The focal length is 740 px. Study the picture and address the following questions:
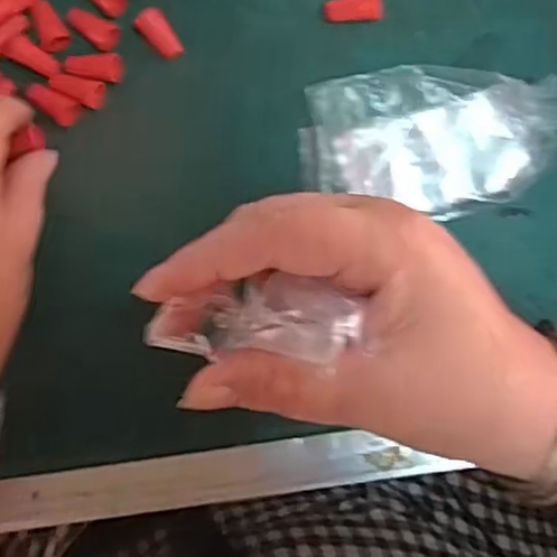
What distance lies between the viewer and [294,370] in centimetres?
22.1

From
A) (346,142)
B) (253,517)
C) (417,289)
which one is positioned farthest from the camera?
(253,517)

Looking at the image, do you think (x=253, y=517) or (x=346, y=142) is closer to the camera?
(x=346, y=142)

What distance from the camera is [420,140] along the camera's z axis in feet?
1.006

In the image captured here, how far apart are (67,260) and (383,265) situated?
0.535ft

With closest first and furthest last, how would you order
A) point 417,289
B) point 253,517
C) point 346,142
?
point 417,289
point 346,142
point 253,517

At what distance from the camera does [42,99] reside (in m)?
0.306

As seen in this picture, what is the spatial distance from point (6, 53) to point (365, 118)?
0.157m

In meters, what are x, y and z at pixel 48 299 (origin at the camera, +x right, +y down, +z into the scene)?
(-0.101, 0.009, 0.326)

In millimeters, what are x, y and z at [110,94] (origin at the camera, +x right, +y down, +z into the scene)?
(-74, -81, 314)

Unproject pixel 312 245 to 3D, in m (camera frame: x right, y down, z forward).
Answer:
(0.010, -0.010, 0.217)

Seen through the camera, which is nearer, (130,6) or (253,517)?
(130,6)

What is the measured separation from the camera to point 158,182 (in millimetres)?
324

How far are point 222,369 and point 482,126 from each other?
15.9 cm

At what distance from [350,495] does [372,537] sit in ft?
0.100

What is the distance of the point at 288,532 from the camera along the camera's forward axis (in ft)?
1.267

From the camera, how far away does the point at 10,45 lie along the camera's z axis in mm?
304

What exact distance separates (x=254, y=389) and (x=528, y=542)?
0.872 feet

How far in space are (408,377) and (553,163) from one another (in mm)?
139

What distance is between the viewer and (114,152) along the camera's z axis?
31.9 centimetres

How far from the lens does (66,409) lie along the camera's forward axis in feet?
1.073

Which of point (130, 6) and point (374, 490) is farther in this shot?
point (374, 490)

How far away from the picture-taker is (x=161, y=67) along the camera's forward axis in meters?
0.314
